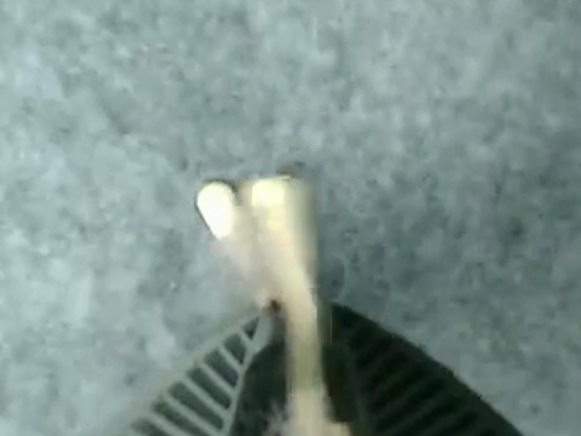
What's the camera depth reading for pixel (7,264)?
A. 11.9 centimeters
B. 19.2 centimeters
A. 11.9 centimeters

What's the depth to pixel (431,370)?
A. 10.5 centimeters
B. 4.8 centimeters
A. 10.5 centimeters

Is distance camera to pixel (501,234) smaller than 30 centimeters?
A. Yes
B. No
A. Yes

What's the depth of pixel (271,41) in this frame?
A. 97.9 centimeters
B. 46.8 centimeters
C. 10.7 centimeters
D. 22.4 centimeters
C. 10.7 centimeters

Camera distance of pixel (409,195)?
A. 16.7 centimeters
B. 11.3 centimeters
B. 11.3 centimeters

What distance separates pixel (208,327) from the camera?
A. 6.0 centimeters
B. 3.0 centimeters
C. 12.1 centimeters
C. 12.1 centimeters

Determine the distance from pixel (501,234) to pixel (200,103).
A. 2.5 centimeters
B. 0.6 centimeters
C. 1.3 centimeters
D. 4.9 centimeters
D. 4.9 centimeters

